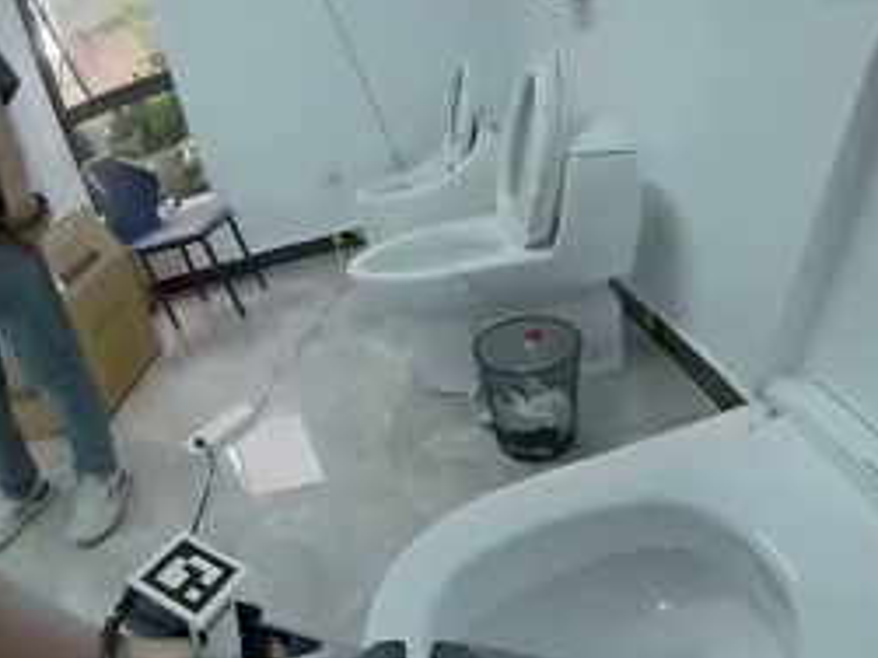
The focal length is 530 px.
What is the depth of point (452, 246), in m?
1.44
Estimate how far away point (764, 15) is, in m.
0.71
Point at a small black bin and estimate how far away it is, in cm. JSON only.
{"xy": [529, 386], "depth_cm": 108.5}
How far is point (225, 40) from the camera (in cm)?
216.1
